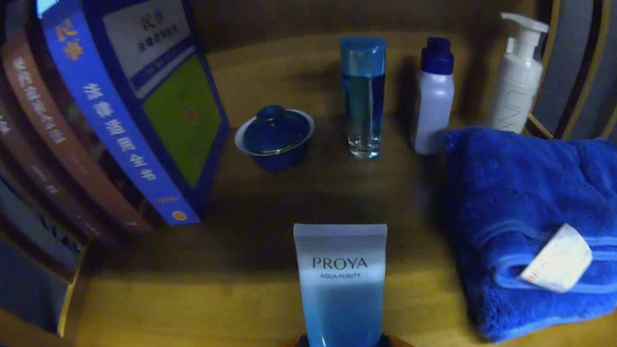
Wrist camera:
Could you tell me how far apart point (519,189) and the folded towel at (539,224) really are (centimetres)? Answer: 2.8 centimetres or so.
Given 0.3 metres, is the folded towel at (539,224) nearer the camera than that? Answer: yep
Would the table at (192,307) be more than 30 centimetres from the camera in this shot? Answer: nope
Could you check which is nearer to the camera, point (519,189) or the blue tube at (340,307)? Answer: Closer: the blue tube at (340,307)
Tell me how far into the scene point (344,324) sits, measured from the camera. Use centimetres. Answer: Maybe 10.6 centimetres.
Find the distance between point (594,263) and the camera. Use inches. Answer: Close to 4.4 inches.
